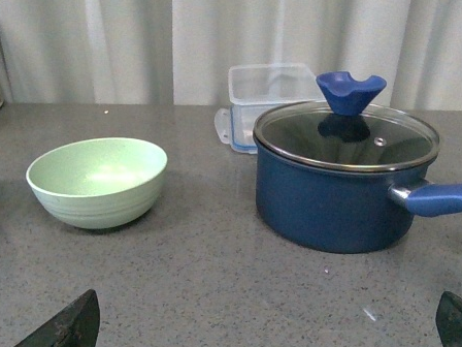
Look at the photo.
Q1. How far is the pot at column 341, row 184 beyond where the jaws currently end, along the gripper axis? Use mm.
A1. 220

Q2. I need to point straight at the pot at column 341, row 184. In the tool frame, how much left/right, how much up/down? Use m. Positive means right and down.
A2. 0.084, 0.078

